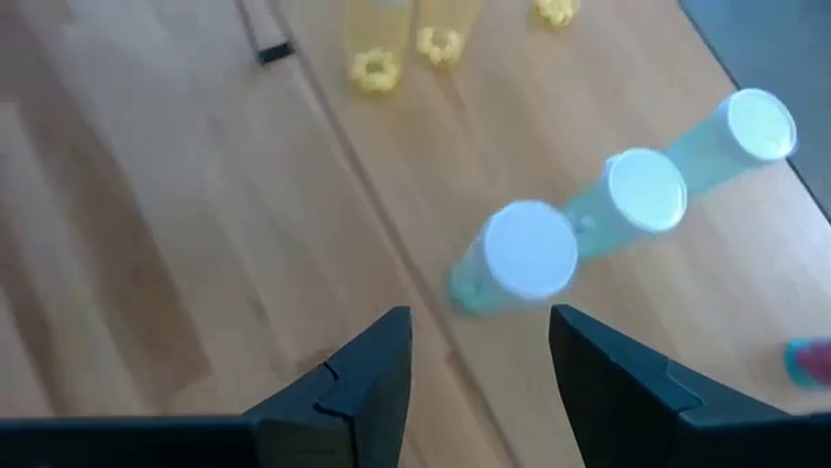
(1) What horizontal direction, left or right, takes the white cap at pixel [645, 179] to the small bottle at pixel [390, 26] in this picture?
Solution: Left
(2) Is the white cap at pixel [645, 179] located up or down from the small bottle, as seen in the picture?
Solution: Down
